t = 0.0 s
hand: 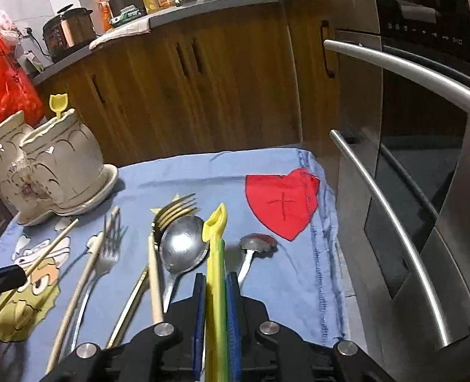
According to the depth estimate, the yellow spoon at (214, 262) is 12.8 cm from the camera.
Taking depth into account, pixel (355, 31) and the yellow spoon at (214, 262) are 47.5 cm apart.
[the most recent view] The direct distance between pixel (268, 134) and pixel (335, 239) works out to 100.0 cm.
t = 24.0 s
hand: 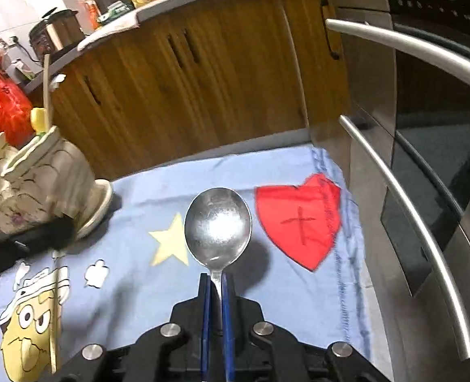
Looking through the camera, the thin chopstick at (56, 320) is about 16.1 cm away.
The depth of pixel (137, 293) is 17.0 cm.
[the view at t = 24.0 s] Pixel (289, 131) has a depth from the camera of 111.1 cm.
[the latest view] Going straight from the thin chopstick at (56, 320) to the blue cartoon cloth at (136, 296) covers 9.5 cm.
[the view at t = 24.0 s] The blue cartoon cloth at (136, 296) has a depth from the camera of 16.8 cm.
